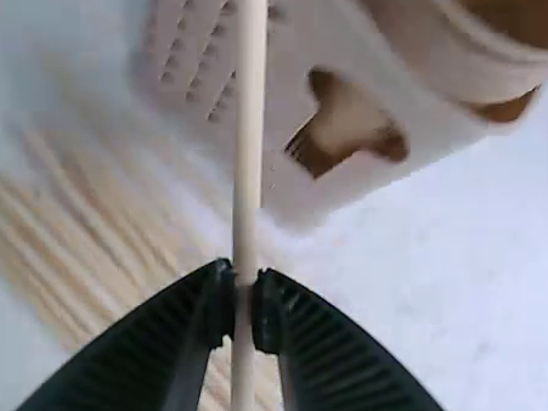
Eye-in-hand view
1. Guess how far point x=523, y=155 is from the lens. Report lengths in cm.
roughly 41.9 cm
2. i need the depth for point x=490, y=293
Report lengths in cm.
roughly 37.0 cm
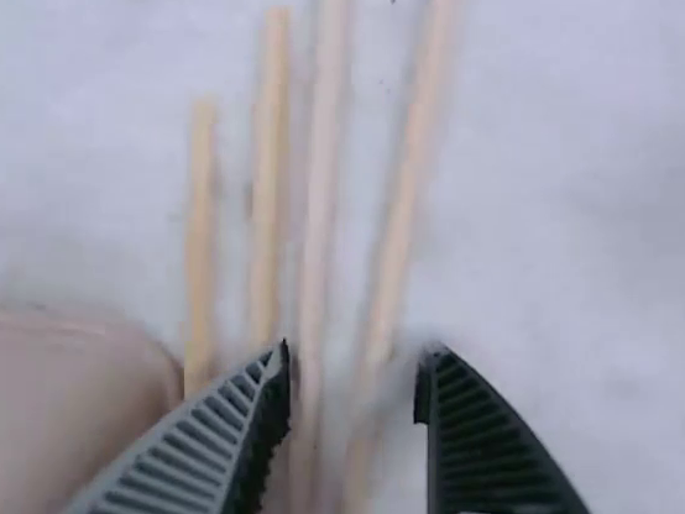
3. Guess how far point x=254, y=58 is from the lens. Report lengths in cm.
roughly 12.0 cm
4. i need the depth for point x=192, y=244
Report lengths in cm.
roughly 13.5 cm
